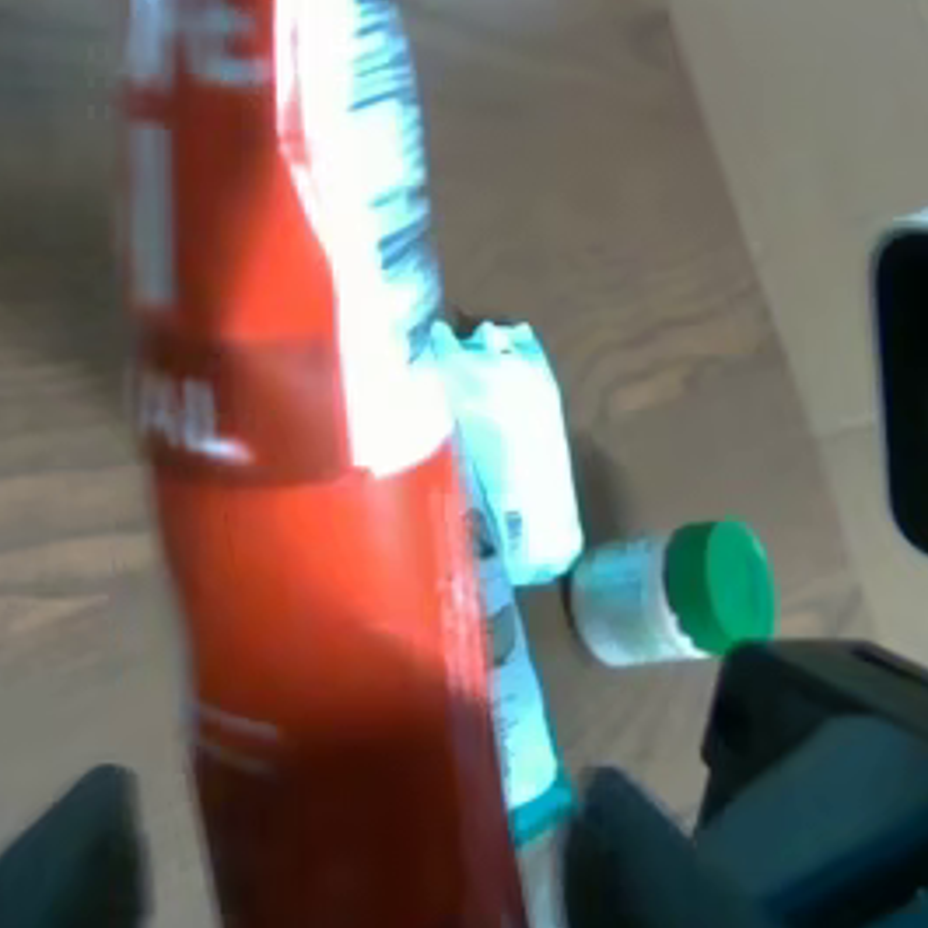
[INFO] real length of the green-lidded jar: 10 centimeters
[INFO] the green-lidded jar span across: 6 centimeters
